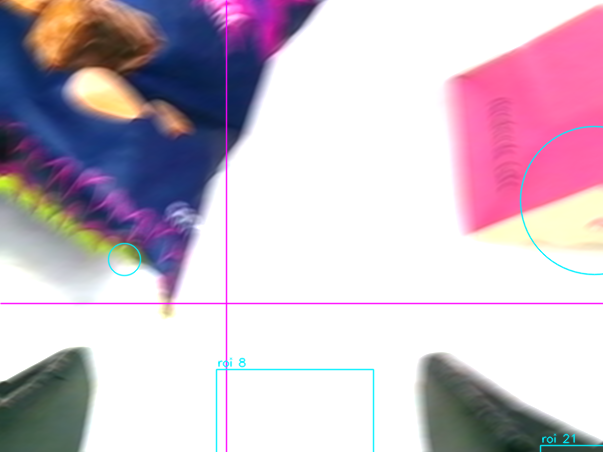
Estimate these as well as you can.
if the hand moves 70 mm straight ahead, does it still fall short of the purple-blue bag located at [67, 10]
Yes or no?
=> Yes
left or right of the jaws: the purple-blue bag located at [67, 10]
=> Left
